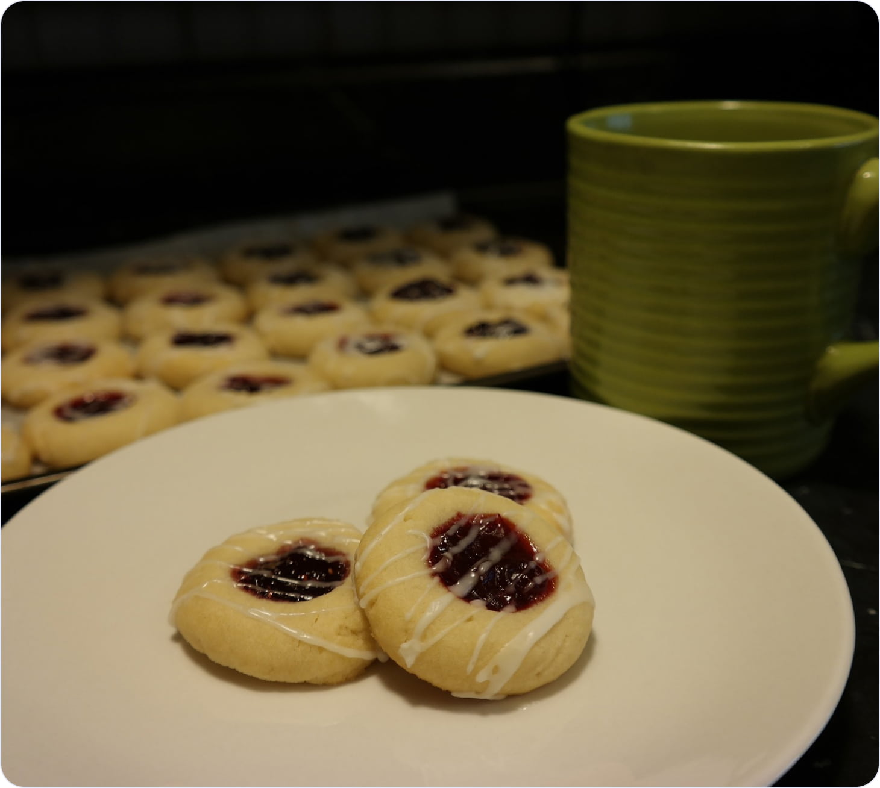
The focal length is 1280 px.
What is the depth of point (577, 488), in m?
0.317
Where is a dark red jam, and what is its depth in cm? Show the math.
Pixel: (489, 562)
Endpoints: (431, 534), (551, 592)
Size in pixels = √((551 − 431)² + (592 − 534)²) = 133 px
Actual size ≈ 2.8 cm
Depth = focal length × actual size ÷ size in pixels = 1280 × 2.8 ÷ 133 = 26.9 cm
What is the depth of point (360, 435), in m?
0.340
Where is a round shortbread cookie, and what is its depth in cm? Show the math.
Pixel: (472, 593)
Endpoints: (361, 540), (585, 644)
Size in pixels = √((585 − 361)² + (644 − 540)²) = 247 px
Actual size ≈ 5.0 cm
Depth = focal length × actual size ÷ size in pixels = 1280 × 5.0 ÷ 247 = 25.9 cm
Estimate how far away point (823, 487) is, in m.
0.351
